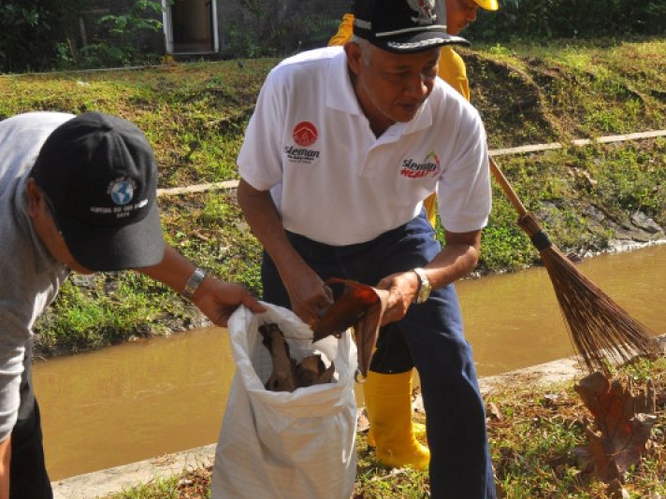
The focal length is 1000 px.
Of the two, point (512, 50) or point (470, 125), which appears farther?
point (512, 50)

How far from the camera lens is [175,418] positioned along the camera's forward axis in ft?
17.3

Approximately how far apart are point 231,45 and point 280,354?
30.5 ft

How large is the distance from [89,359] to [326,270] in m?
3.13

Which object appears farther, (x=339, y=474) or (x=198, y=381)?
(x=198, y=381)

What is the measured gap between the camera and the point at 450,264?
3.07 metres

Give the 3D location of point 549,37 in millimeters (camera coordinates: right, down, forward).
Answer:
(2554, -2498, 11730)

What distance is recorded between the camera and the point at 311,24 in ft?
40.0

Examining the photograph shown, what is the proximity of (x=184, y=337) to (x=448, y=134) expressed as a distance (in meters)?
3.60

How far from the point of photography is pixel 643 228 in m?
8.41

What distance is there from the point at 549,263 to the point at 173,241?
328cm

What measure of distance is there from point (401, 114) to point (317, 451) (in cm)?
98

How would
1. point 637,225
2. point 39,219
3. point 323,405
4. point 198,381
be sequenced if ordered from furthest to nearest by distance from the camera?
point 637,225, point 198,381, point 323,405, point 39,219

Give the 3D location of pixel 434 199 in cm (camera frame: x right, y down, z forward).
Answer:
(45, -22, 439)

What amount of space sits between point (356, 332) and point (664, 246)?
616cm

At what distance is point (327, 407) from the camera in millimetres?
2729

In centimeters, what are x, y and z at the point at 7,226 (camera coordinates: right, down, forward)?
(-68, -5, 211)

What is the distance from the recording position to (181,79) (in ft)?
28.6

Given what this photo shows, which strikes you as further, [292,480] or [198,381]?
[198,381]

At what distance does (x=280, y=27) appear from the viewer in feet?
39.6

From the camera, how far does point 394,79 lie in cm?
281

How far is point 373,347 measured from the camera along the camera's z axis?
2754 mm

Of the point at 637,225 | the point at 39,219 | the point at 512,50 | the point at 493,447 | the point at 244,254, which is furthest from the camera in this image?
the point at 512,50
